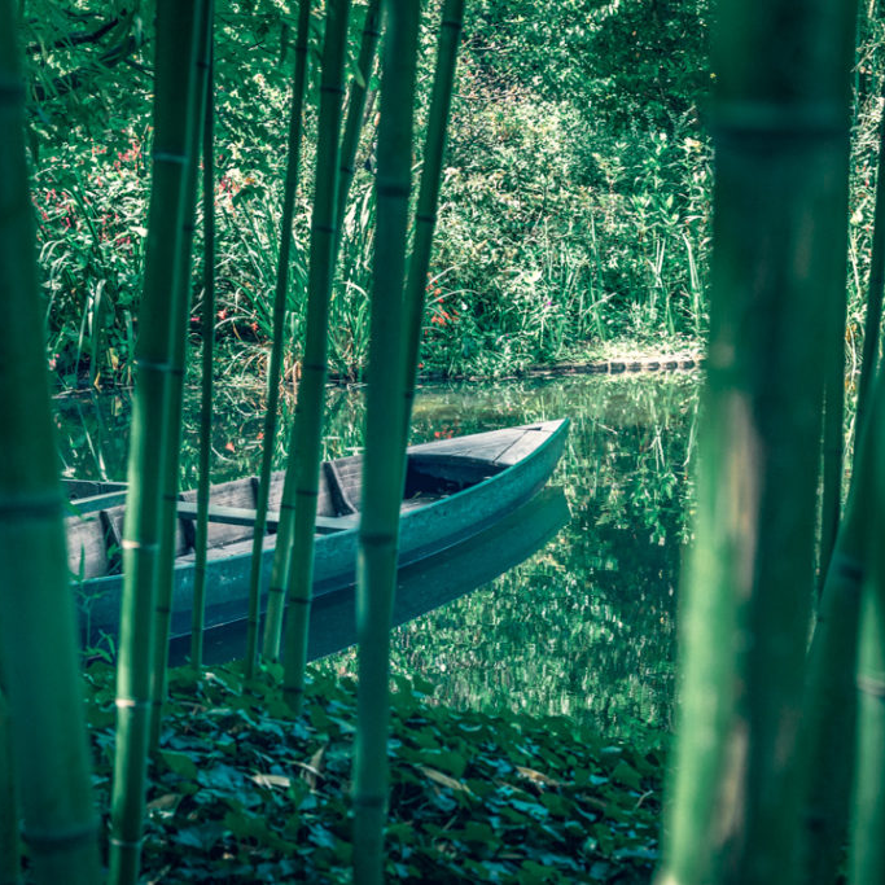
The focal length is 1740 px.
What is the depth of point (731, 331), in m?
2.355
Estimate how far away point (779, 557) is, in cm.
237.2
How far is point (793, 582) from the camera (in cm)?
238.0
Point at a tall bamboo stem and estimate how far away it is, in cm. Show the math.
Location: (206, 366)
Endpoints: (196, 662), (211, 14)
Span in pixels = √((211 - 196)² + (662 - 14)²) = 648 px
True span ≈ 179.1 cm
Depth = focal length · true span / span in pixels = 1740 · 179.1 / 648 = 480.9 cm
